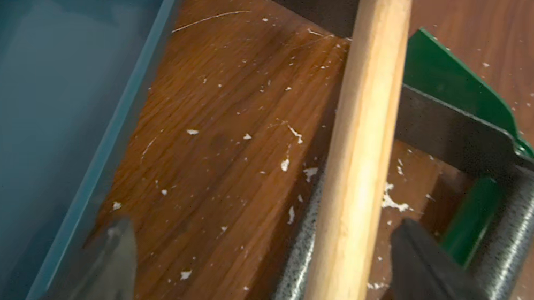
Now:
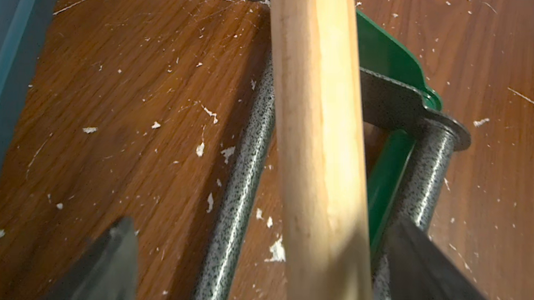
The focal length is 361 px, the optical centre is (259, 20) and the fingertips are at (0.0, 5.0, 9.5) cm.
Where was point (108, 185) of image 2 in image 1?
[204, 182]
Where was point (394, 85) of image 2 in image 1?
[483, 126]
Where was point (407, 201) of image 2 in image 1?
[494, 245]
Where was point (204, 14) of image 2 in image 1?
[294, 45]
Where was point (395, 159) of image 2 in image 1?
[481, 207]
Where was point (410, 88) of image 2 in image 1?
[500, 131]
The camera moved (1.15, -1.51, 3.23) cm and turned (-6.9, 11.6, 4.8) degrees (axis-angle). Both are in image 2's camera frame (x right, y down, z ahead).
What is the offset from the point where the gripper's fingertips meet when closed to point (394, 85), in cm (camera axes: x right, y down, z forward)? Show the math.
Match in image 1: (483, 126)
Lens distortion: small, but non-square pixels can throw off triangulation
Depth ≈ 22.4 cm
Right of the camera ≈ 8.4 cm
Down from the camera ≈ 3.7 cm
From the fingertips = (right, down, depth) - fingertips = (8.4, 3.7, 22.4) - (0.0, 5.0, 9.5) = (8.4, -1.3, 12.9) cm
Between the fingers? no
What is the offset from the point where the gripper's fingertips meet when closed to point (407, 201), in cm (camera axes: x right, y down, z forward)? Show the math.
Match in image 1: (494, 245)
Lens distortion: small
Without the rotation = (494, 245) rotated by (6.9, -11.6, -4.8) degrees = (404, 156)
Shift in y = 156 - 201 = -45 px
Pixels from centre = 156 - 20 = 136 px
Depth = (focal length * move down - pixels from centre * move ahead) / shift = (361 * (-1.51) - 136 * 3.23) / (-45) = (-545.11 - 439.28) / (-45) = -984.39 / (-45) = 21.9 cm
Right of the camera ≈ 9.0 cm
Down from the camera ≈ 10.2 cm
From the fingertips = (right, down, depth) - fingertips = (9.0, 10.2, 21.9) - (0.0, 5.0, 9.5) = (9.0, 5.2, 12.4) cm
Between the fingers? no
